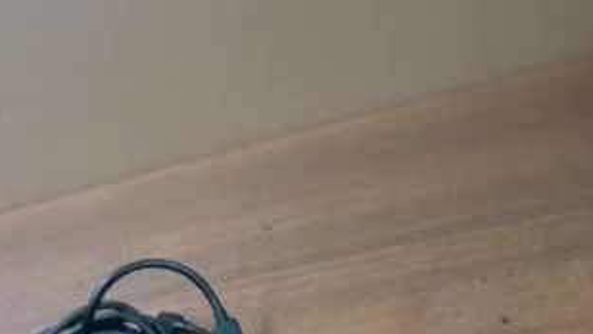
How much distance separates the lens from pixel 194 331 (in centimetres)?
41.6

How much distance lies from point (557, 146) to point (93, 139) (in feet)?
1.580

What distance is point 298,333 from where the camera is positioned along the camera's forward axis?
1.259ft

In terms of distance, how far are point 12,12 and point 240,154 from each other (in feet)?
0.836

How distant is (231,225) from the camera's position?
0.532 meters

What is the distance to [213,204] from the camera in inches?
22.72

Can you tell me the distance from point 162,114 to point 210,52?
0.294 ft

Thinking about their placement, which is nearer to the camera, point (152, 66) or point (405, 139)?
point (405, 139)

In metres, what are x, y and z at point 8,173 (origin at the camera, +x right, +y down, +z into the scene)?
(-0.313, 0.007, 0.739)

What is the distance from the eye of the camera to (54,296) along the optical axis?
0.541 metres

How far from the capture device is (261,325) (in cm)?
40.3

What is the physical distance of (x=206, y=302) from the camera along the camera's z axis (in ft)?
1.472

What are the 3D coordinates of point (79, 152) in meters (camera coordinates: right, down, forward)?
(-0.229, -0.016, 0.711)

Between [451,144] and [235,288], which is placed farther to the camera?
[451,144]

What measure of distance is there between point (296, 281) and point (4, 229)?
0.416 metres

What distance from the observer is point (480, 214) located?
1.355 ft

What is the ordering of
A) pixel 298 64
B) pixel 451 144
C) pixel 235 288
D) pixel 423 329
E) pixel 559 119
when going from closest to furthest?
pixel 423 329, pixel 235 288, pixel 559 119, pixel 451 144, pixel 298 64

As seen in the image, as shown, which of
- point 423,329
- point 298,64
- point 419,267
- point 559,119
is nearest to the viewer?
point 423,329

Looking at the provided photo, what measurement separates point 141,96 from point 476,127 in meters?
0.346

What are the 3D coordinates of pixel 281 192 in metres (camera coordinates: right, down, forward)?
(-0.011, 0.022, 0.551)

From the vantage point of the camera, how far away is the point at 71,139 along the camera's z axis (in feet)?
2.310

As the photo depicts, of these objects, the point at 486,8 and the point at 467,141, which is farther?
the point at 486,8

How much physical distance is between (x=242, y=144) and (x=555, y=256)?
39.3cm
